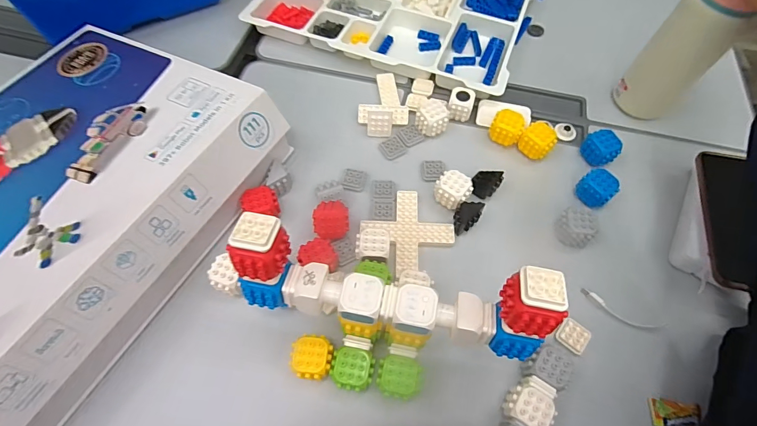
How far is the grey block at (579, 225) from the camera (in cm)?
42.5
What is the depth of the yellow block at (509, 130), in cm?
48.7
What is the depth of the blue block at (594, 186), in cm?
44.7
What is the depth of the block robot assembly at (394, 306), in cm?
30.6
